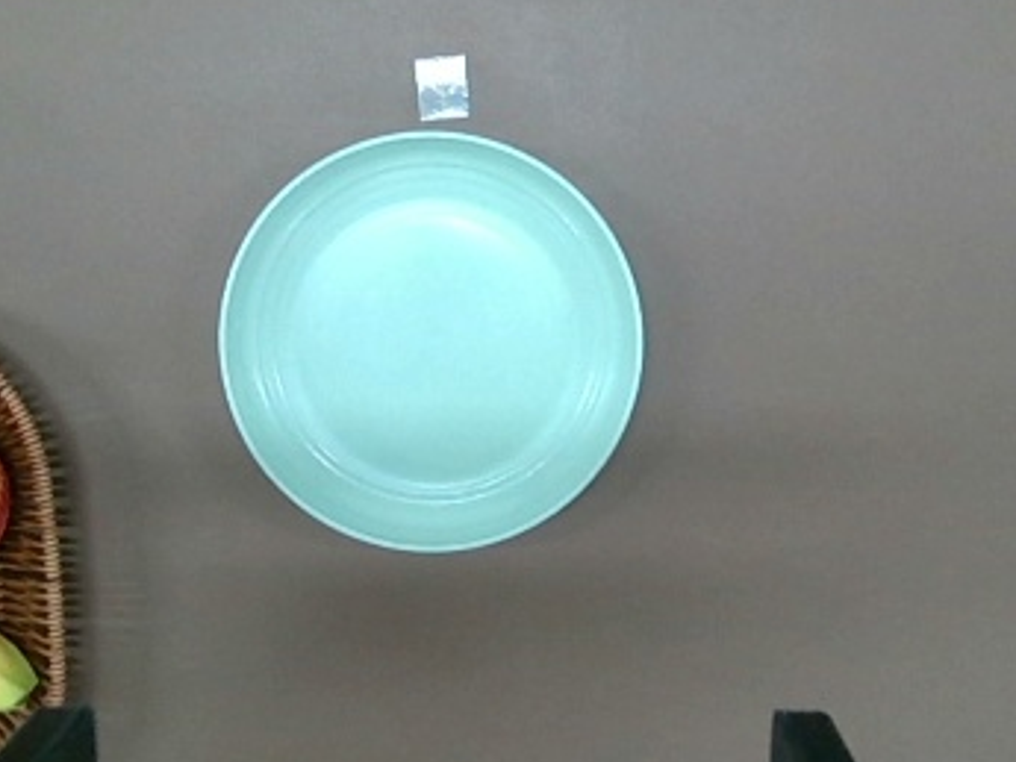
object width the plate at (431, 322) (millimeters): 194
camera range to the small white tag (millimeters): 537
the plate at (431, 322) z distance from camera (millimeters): 547
